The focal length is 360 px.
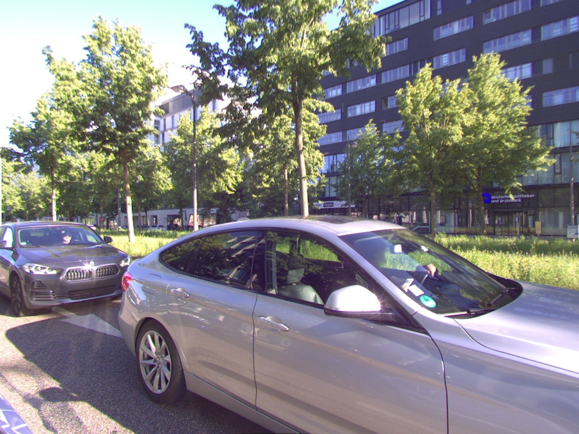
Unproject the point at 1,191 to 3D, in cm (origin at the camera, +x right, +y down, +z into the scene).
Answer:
(-2892, -252, 3523)

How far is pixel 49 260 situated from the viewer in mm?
5553

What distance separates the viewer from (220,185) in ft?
109

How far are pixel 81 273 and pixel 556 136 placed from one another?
43300 mm

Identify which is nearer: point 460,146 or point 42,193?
point 460,146

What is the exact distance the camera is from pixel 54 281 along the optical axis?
5.36 meters

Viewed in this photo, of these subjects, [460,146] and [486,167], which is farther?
[486,167]

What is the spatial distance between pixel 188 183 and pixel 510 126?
24.9 meters

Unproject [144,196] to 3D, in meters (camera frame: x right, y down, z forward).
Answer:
(-15.12, -2.09, 37.03)

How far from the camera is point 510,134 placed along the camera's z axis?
24.4 meters

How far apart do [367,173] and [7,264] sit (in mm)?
29033

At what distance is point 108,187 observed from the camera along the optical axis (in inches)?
1674

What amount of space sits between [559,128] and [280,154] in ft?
95.0

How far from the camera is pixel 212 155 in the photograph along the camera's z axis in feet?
96.5

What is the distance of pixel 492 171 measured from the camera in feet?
85.3

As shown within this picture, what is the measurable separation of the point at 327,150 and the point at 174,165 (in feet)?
87.7

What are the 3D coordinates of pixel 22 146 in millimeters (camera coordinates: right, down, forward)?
(-16205, -4140, 21283)

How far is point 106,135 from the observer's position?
49.6 ft

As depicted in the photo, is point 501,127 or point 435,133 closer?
point 435,133

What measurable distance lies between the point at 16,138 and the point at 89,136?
30.5 feet

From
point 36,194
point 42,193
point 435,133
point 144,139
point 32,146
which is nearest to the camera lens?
point 144,139

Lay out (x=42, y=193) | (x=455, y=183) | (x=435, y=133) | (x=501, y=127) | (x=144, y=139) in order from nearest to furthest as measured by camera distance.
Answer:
(x=144, y=139), (x=435, y=133), (x=501, y=127), (x=455, y=183), (x=42, y=193)

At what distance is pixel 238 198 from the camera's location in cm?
4522
